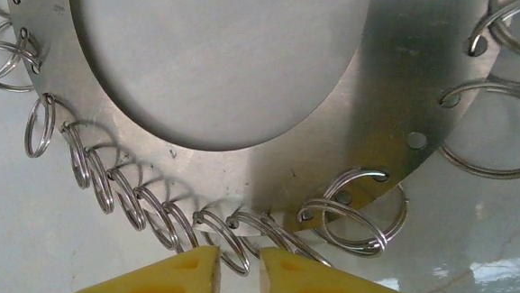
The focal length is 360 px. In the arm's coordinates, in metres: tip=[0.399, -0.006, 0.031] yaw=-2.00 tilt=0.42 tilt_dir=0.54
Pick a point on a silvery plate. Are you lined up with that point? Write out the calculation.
Silvery plate: at (381, 100)
Spot straight below the gripper: (251, 244)
Gap right in the image ≈ 0.032 m
Gap up in the image ≈ 0.043 m
Image right, in the arm's axes = (cos(yaw), sin(yaw)) = (cos(-2.00), sin(-2.00)) = (-0.416, -0.909)
Image up, in the arm's axes = (-sin(yaw), cos(yaw)) = (0.909, -0.416)
Move = gap right * image right + gap up * image up = 0.032 * (-0.416, -0.909) + 0.043 * (0.909, -0.416) = (0.026, -0.047) m
Goal = tip + move = (0.399, -0.006) + (0.026, -0.047) = (0.425, -0.053) m
Distance to move = sqrt(0.026^2 + (-0.047)^2) = 0.054 m
Lined up (within 0.02 m)? 0.054 >= 0.02, so no
